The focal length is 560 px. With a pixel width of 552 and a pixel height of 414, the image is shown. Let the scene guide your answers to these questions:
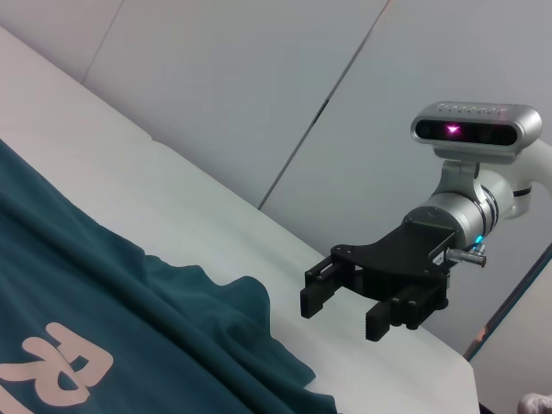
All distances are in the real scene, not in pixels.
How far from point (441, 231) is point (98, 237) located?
0.289 metres

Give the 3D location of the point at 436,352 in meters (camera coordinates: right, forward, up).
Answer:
(0.216, 0.763, -0.196)

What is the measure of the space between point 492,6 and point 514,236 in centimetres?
32.1

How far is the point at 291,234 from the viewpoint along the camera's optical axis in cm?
86.2

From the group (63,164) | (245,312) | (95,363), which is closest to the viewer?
(95,363)

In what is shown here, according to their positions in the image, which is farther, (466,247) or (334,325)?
(334,325)

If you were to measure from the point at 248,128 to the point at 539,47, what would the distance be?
1.415 ft

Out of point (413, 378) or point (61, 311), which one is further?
point (413, 378)

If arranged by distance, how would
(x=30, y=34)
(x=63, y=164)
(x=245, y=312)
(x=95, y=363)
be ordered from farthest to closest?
(x=30, y=34)
(x=63, y=164)
(x=245, y=312)
(x=95, y=363)

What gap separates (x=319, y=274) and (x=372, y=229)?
0.444 metres

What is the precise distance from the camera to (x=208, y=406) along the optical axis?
0.362 m

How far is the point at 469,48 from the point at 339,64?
184 millimetres

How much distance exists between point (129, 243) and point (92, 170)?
0.182 m

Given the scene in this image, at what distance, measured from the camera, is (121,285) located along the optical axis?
0.412 metres

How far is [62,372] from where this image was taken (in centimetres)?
31.6

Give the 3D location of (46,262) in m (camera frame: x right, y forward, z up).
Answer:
(-0.167, 0.406, -0.040)

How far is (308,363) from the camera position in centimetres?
50.9

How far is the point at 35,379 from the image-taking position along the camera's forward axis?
0.301 metres

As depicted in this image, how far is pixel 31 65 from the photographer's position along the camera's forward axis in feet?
2.899

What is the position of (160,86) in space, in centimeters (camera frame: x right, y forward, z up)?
(-19.4, 93.9, 20.2)

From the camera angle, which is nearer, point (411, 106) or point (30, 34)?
point (411, 106)

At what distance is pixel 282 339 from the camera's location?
526 millimetres

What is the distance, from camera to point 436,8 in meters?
0.806
